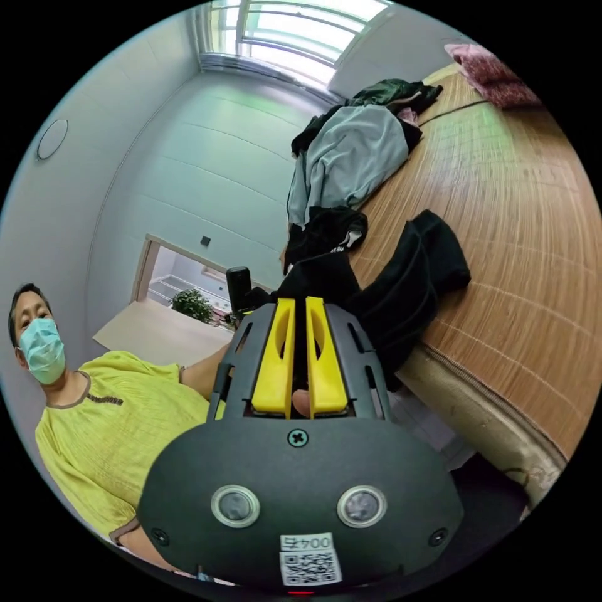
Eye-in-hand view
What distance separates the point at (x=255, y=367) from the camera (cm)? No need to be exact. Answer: The point at (x=255, y=367) has a depth from the camera of 7 centimetres.
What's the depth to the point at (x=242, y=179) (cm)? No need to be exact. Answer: Relative to the camera, the point at (x=242, y=179) sits at a depth of 166 centimetres.
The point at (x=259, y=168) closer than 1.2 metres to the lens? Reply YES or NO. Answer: NO
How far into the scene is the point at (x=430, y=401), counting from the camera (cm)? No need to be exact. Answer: Looking through the camera, the point at (x=430, y=401) is about 19 centimetres away.
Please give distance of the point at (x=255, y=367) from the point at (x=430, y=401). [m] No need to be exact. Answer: The straight-line distance between the point at (x=255, y=367) and the point at (x=430, y=401) is 0.26 metres.
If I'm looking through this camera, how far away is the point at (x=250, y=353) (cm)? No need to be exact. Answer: The point at (x=250, y=353) sits 8 centimetres from the camera.
